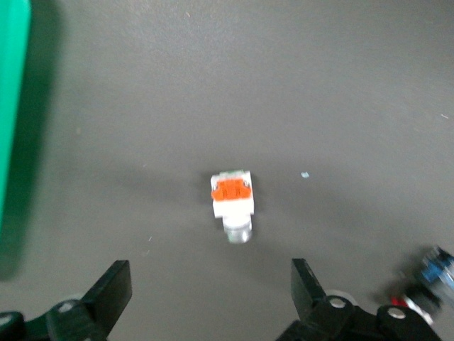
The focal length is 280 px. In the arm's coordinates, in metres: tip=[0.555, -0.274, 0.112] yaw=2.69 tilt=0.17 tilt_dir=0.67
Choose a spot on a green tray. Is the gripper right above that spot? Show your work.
Green tray: at (18, 30)
Going straight down, the gripper lands at: (225, 217)
Error right in the picture ≈ -0.161 m
Error up in the picture ≈ 0.162 m
Picture right, in the arm's axes = (cos(yaw), sin(yaw)) = (cos(2.69), sin(2.69)) = (-0.900, 0.436)
Picture up, in the arm's axes = (-sin(yaw), cos(yaw)) = (-0.436, -0.900)
Move = error right × picture right + error up × picture up = -0.161 × (-0.900, 0.436) + 0.162 × (-0.436, -0.900) = (0.074, -0.216) m
New position = tip + move = (0.555, -0.274) + (0.074, -0.216) = (0.629, -0.490) m
Distance to move = √(0.074² + (-0.216)²) = 0.228 m
Lined up (within 0.02 m)? 0.228 ≥ 0.02, so no
